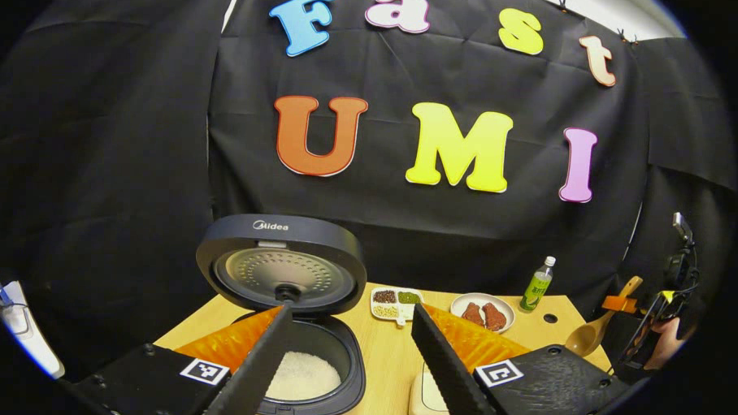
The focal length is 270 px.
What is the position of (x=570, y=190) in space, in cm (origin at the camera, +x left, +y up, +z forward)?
(-70.1, 5.9, 69.8)

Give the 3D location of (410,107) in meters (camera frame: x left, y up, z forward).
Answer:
(-0.132, 0.351, 0.744)

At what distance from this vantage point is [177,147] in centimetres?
65.0

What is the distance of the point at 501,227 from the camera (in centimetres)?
78.4

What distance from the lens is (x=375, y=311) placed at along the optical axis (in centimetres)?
59.4

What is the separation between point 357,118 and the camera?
0.765 meters

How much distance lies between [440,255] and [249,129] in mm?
798

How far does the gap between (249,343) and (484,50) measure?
0.968 m

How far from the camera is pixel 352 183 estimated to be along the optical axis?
804mm

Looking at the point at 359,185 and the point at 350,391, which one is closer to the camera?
the point at 350,391

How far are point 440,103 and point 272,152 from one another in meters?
0.570

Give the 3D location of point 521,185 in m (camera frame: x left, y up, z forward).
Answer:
(-0.507, 0.078, 0.755)

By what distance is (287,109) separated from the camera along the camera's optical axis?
0.764 metres

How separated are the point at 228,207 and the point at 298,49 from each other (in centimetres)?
68.7

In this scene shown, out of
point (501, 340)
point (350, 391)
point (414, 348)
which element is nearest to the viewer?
point (501, 340)

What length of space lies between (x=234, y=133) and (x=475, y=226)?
88.4 centimetres

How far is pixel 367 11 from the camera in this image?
2.106ft

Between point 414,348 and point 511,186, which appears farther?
point 511,186

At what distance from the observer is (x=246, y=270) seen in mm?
319

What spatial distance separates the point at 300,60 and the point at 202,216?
0.715 m

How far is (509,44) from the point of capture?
24.47 inches

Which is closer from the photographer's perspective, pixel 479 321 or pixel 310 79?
pixel 479 321

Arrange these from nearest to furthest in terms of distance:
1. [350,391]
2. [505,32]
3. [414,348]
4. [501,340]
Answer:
[501,340] → [350,391] → [414,348] → [505,32]
